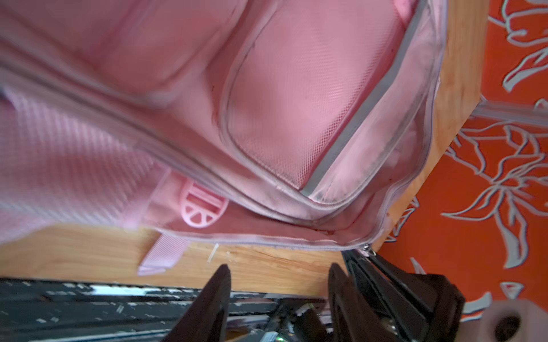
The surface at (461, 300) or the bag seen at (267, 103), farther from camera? The surface at (461, 300).
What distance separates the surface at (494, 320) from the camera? 12.8 cm.
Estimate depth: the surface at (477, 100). 59.4 cm.
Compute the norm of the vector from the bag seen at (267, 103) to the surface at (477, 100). 79.0 cm.
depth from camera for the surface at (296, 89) 14.0 cm.
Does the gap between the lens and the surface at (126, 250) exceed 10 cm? Yes.
